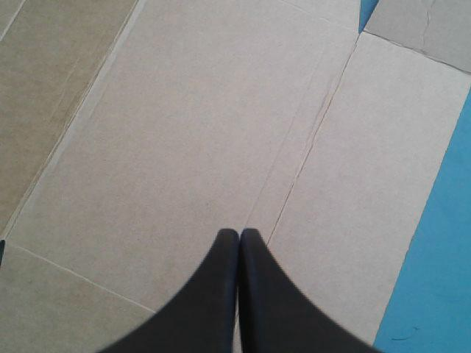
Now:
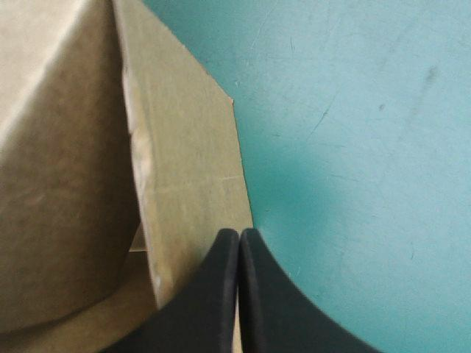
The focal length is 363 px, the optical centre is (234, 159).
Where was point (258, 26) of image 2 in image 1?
out of view
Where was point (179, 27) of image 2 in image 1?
out of view
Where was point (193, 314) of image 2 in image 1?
on the gripper
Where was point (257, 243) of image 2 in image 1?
on the gripper
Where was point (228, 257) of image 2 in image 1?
on the gripper
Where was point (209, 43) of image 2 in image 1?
out of view
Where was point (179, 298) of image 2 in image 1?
on the gripper
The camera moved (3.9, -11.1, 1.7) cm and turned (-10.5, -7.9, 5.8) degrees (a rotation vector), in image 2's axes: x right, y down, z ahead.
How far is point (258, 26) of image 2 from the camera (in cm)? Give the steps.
In image 1: out of view, so can't triangulate
Depth ≈ 26.1 cm
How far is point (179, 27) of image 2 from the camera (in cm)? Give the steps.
In image 1: out of view, so can't triangulate
Depth ≈ 27.0 cm
